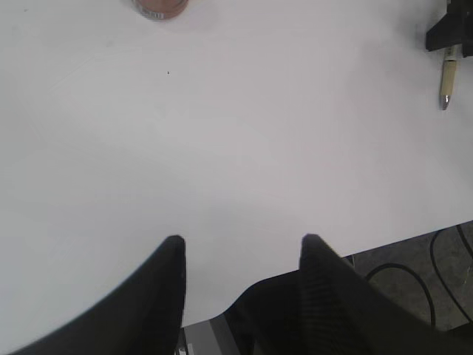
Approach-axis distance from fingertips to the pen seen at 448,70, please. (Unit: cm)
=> Along the gripper's pointing direction, the pen seen at 448,70 lies ahead of the fingertips by 32.1cm.
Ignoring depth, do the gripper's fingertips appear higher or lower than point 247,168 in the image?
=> The gripper's fingertips are lower in the image.
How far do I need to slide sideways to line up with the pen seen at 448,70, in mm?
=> Compared with the fingertips, the pen seen at 448,70 sits off to the side by 232mm right.
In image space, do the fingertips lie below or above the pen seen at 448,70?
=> The fingertips appear below the pen seen at 448,70 in the image.
